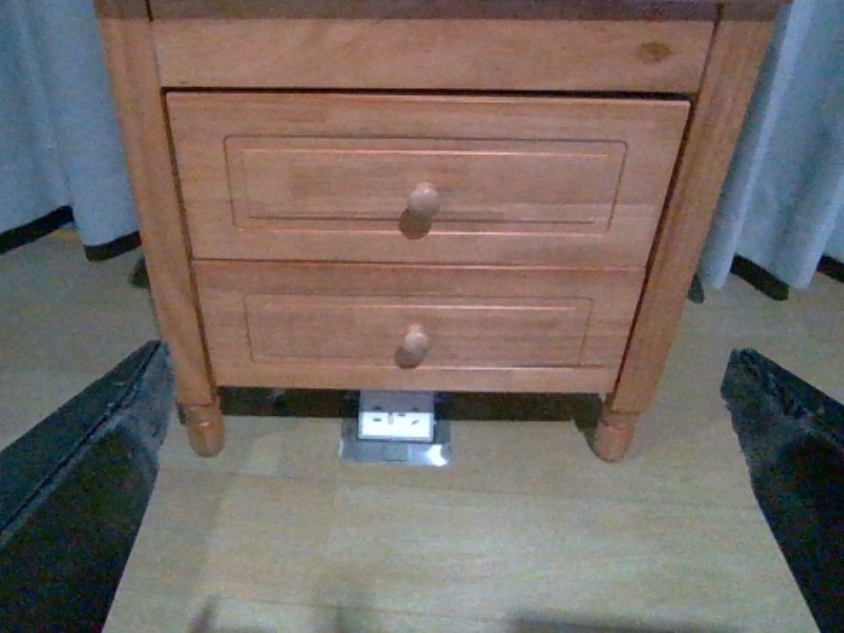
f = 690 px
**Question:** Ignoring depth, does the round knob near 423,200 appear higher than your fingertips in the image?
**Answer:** Yep

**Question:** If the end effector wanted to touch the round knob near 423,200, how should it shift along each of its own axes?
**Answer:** 2.1 centimeters right; 16.6 centimeters down; 36.8 centimeters forward

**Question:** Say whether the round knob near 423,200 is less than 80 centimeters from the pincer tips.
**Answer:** Yep

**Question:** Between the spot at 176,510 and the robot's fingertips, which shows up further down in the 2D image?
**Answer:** The spot at 176,510

